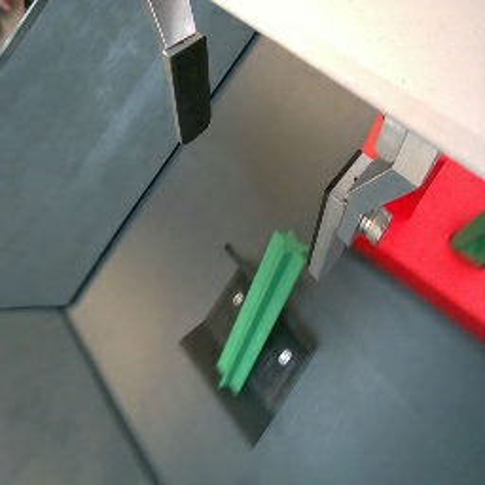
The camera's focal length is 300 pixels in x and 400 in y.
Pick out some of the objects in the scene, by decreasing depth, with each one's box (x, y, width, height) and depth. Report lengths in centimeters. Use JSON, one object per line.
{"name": "black metal bracket", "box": [182, 248, 134, 197], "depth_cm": 34.2}
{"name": "red plastic block", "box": [356, 155, 129, 186], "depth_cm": 28.7}
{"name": "green plastic peg", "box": [216, 231, 93, 163], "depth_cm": 25.8}
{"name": "green plastic peg", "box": [451, 212, 34, 55], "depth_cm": 25.7}

